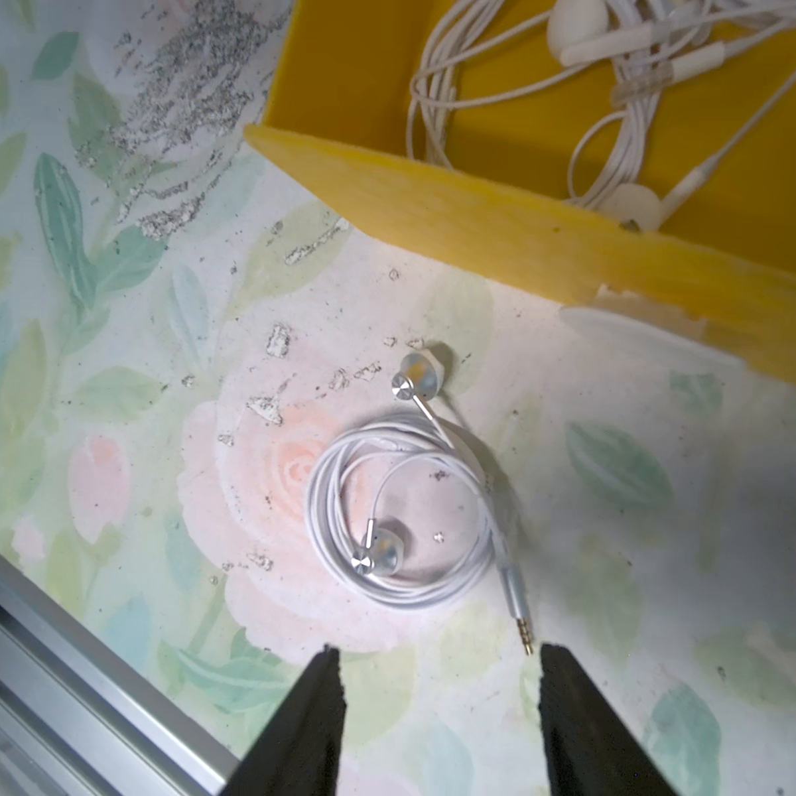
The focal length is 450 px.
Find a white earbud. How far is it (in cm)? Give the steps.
Pixel: (584, 28)
Endpoints: (546, 30), (607, 30)
Size in pixels = 607 - 546 = 61 px
True size ≈ 1.6 cm
Distance = focal length * true size / size in pixels = 450 * 1.6 / 61 = 11.8 cm
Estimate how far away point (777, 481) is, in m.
0.130
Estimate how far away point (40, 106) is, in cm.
19.1
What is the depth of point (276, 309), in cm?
16.7
